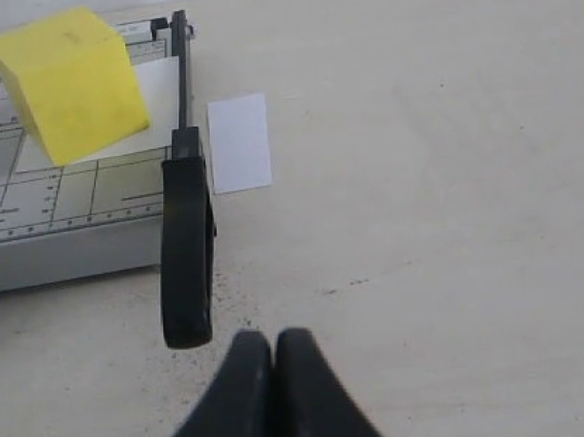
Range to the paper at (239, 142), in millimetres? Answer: 453mm
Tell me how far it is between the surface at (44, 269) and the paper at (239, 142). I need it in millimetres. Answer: 154mm
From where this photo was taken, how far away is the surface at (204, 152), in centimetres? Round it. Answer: 45cm
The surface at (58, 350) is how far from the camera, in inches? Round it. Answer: 13in
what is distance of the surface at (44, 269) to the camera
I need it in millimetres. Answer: 357mm
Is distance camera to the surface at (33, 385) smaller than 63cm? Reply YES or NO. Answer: YES
